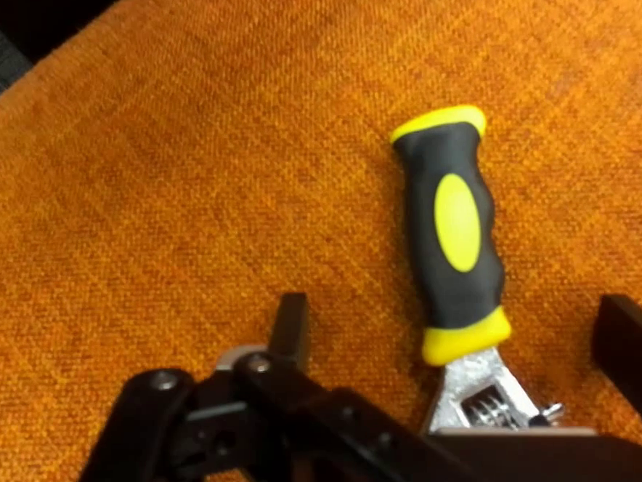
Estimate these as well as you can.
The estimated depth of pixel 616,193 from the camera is one hundred sixty-eight millimetres.
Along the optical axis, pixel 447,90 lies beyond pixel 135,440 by eighty-six millimetres.
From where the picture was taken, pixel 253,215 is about one hundred seventy millimetres away.
